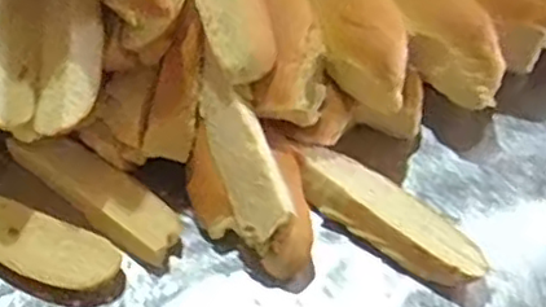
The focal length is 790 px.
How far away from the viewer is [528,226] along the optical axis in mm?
558

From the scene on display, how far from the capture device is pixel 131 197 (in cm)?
52.9

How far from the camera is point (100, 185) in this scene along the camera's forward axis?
0.531 m

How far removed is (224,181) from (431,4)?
0.188 metres

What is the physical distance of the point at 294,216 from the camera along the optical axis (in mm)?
499

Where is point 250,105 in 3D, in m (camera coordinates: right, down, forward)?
(-0.016, -0.031, 0.515)

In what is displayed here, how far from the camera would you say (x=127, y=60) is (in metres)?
0.522

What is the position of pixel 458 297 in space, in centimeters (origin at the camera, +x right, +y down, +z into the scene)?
(11.5, 9.0, 51.9)

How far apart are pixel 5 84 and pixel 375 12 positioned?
0.813 feet

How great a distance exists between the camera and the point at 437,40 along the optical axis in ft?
1.821

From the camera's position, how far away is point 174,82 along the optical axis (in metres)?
0.519

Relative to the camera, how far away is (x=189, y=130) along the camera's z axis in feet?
1.751

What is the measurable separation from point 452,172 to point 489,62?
0.268 ft

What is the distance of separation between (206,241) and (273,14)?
157 millimetres

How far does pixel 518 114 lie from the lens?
0.617 metres

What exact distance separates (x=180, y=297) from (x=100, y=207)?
80mm

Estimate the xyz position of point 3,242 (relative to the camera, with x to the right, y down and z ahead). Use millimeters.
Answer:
(-179, 59, 508)

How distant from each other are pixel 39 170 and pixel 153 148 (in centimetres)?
8.4
